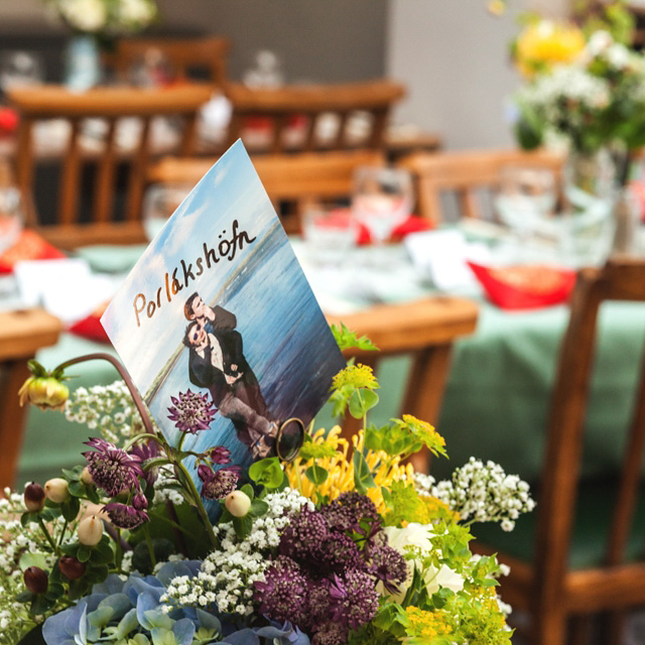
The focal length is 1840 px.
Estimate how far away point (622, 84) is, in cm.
289.0
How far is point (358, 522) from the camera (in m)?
1.383
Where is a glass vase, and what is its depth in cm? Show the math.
Location: (589, 206)
Edges: (584, 265), (594, 151)
Apparent span = sqrt((594 - 584)^2 + (265 - 151)^2) = 114 px
Actual span: about 18.4 cm
Depth = focal length * actual span / apparent span = 1840 * 18.4 / 114 = 297.0 cm
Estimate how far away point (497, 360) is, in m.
2.517
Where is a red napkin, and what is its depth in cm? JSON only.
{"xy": [8, 257], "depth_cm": 267.5}
